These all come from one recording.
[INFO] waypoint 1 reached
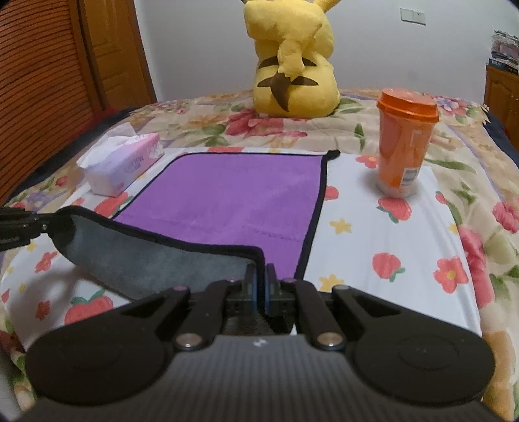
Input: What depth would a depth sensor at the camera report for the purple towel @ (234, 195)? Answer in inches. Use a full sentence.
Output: In camera coordinates, the purple towel @ (234, 195) has a depth of 13.0 inches.
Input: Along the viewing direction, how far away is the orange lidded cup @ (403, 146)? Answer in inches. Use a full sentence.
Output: The orange lidded cup @ (403, 146) sits 9.6 inches from the camera.
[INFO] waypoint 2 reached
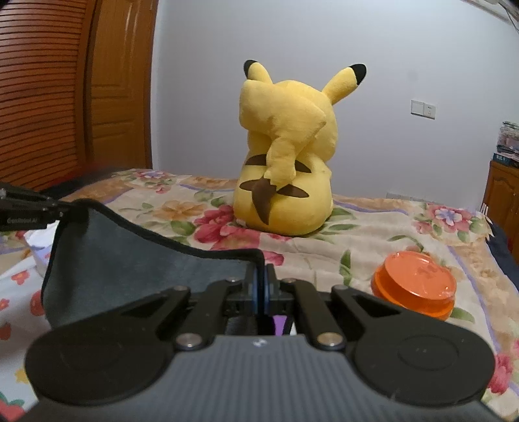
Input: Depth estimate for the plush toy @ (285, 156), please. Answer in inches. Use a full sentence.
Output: The distance between the lens and the plush toy @ (285, 156) is 18.3 inches.
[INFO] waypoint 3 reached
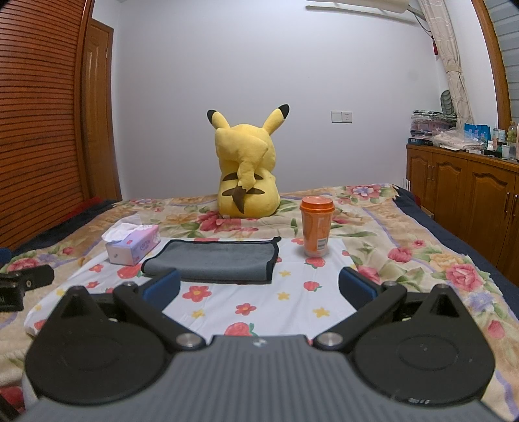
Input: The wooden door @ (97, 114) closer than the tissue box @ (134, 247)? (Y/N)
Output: N.
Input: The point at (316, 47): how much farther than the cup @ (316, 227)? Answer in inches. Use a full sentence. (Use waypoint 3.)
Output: Subtracting the depth of the cup @ (316, 227) from that of the point at (316, 47) gives 39.7 inches.
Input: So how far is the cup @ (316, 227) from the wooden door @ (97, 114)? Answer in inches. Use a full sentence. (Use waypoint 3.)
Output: The distance from the cup @ (316, 227) to the wooden door @ (97, 114) is 80.2 inches.
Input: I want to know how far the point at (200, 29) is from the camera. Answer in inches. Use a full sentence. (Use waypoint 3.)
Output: The distance from the camera to the point at (200, 29) is 60.2 inches.
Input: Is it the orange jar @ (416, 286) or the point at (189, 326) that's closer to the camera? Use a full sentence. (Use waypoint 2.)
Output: Weighing the orange jar @ (416, 286) against the point at (189, 326) for camera distance, the nearer is the point at (189, 326).
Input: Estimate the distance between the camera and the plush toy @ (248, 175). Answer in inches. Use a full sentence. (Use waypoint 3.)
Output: The plush toy @ (248, 175) sits 33.0 inches from the camera.
